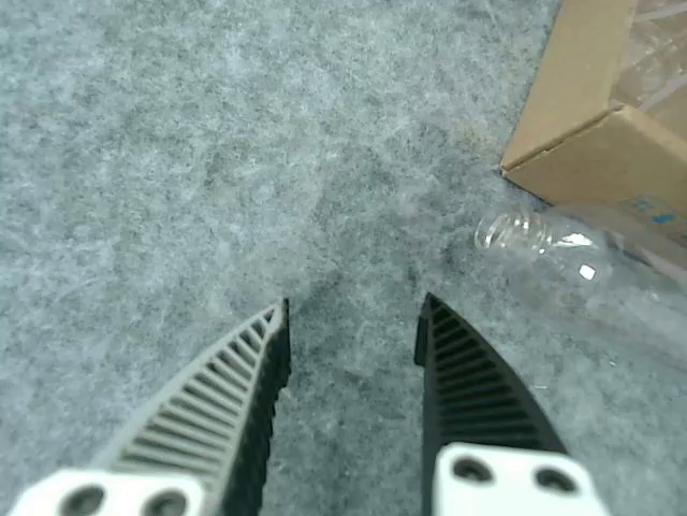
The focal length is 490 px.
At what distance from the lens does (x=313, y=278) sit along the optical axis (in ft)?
0.564

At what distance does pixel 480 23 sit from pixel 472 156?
0.062 metres

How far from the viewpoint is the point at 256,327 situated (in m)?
0.121

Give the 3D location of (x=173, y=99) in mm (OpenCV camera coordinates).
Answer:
(-57, -55, 173)

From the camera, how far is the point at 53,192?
0.523 ft

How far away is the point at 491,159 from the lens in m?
0.197

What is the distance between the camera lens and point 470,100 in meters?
0.200

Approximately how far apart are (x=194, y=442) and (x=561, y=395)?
0.146m

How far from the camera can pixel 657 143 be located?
0.449 ft

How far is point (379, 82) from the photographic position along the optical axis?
7.57 inches

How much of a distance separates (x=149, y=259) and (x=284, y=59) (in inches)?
3.53

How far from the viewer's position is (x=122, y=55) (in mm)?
171

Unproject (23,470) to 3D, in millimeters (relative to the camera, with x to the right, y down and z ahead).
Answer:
(-94, 65, 146)

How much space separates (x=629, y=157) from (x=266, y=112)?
0.397ft

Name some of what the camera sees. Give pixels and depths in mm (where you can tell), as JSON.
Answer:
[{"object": "uncapped bottle", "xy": [547, 242]}, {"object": "grey tabletop", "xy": [162, 161], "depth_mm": 168}]
